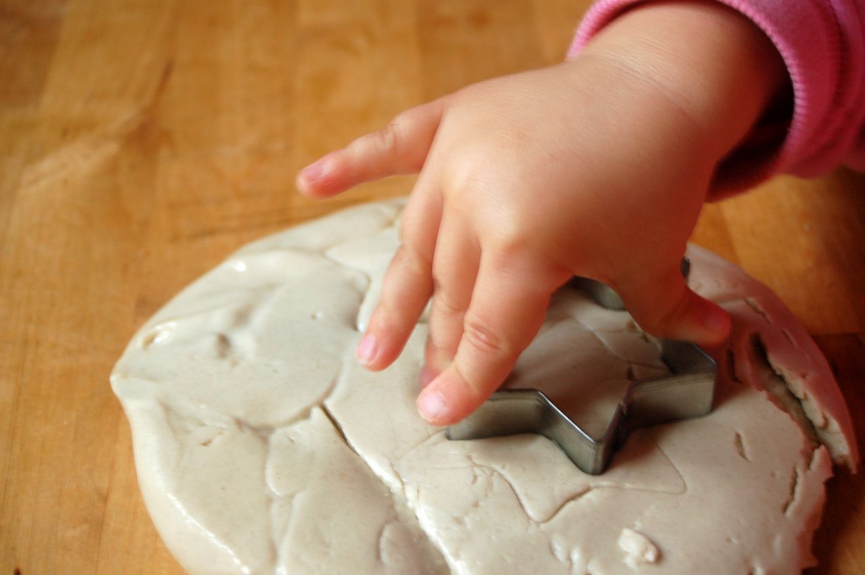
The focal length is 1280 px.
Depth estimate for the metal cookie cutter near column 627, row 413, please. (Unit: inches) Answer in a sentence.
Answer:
The depth is 10.6 inches.
